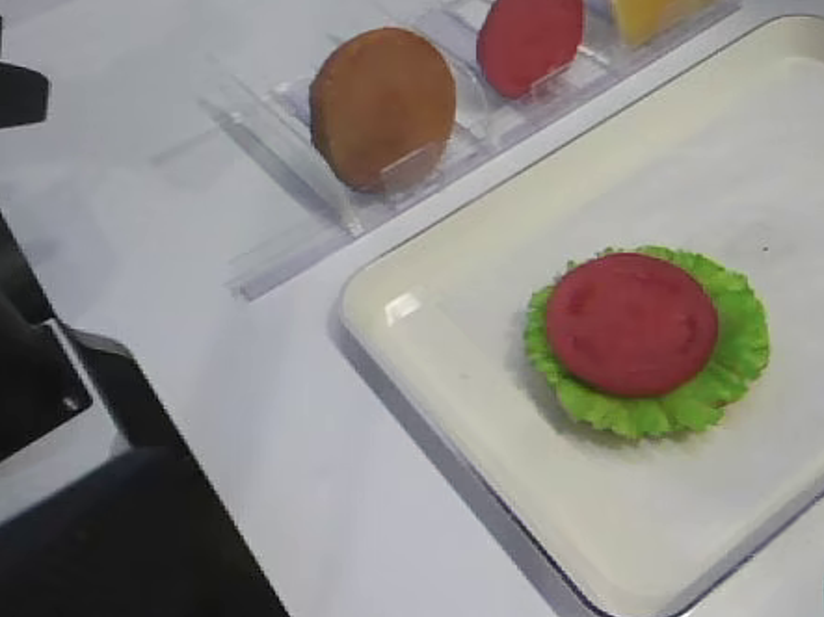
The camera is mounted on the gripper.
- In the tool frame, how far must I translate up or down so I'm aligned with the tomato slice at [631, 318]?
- Down 9.3 cm
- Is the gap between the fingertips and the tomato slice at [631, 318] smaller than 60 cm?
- Yep
